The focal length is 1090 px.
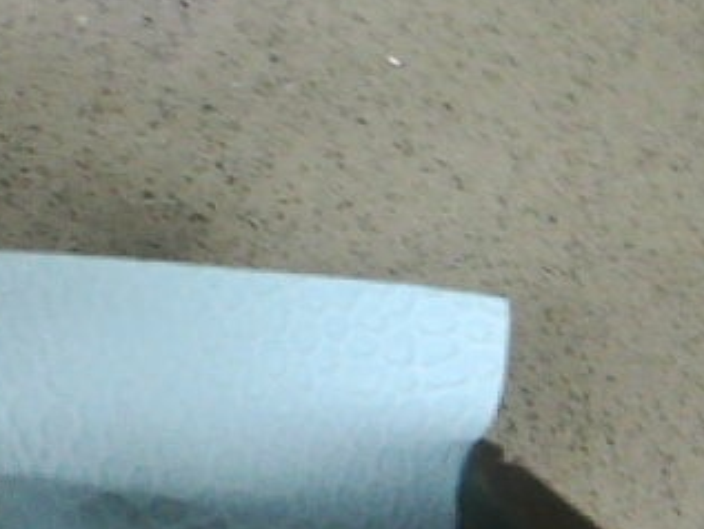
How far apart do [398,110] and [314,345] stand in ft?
0.700

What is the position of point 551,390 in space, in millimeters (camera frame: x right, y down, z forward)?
(58, 37, 328)

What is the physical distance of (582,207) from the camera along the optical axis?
344mm

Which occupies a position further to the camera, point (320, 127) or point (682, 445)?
point (682, 445)

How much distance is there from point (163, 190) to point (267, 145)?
0.111 ft

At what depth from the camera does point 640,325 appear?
1.130ft

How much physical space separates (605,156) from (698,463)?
0.097 metres

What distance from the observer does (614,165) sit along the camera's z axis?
0.352 meters

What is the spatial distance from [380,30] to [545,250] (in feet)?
0.269

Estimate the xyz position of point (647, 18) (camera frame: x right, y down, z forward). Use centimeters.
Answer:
(9.3, -7.8, 36.8)

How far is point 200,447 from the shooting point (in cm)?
11.6

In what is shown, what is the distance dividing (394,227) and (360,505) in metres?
0.203

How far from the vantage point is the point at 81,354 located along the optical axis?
0.116 meters

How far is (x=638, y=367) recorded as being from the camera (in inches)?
13.43

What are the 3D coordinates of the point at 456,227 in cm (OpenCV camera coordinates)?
(3.0, -1.1, 32.6)

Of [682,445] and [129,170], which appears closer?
[129,170]

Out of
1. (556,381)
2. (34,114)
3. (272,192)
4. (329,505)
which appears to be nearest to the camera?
(329,505)

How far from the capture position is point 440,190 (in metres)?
0.326

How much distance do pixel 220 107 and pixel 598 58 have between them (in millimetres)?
127

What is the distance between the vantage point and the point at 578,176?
1.135 feet

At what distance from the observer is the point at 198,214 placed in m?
0.295

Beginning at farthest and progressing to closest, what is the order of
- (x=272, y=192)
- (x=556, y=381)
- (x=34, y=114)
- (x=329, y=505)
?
(x=556, y=381), (x=272, y=192), (x=34, y=114), (x=329, y=505)

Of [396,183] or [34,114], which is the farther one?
[396,183]
